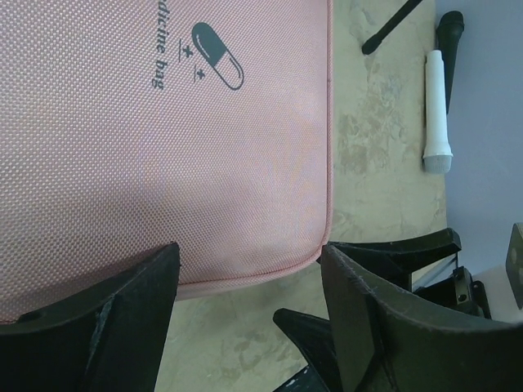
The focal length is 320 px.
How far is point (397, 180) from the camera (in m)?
0.532
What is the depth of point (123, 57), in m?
0.130
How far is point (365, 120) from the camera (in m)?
0.460
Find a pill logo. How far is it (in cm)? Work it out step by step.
Position in the image: (207, 42)
Edges: (194, 25), (240, 86)
Size in pixels = √((240 − 194)² + (86 − 25)²) = 76 px
Actual size ≈ 3.8 cm
Distance from the camera = focal length × actual size / size in pixels = 320 × 3.8 / 76 = 16.0 cm
